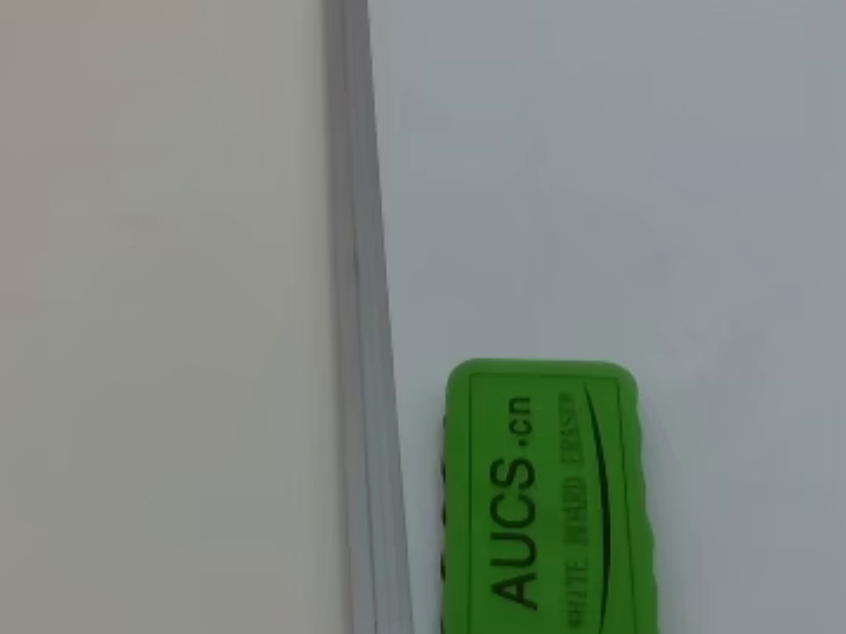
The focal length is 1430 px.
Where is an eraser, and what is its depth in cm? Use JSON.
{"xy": [545, 536], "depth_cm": 40.4}
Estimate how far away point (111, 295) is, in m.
0.494
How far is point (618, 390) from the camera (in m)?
0.438
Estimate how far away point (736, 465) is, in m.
0.450
